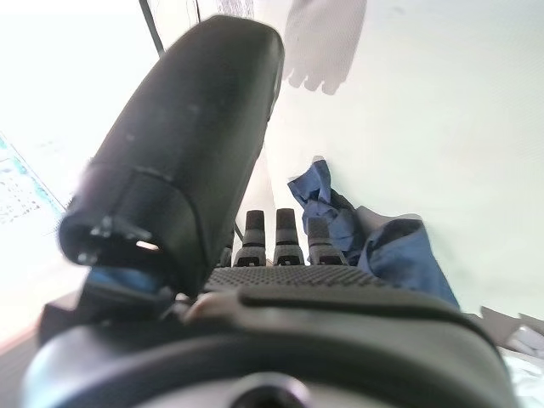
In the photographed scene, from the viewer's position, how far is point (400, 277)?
1.276 feet

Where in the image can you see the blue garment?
(387, 247)

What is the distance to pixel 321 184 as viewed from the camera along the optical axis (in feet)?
1.571

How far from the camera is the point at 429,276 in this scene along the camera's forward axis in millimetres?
381
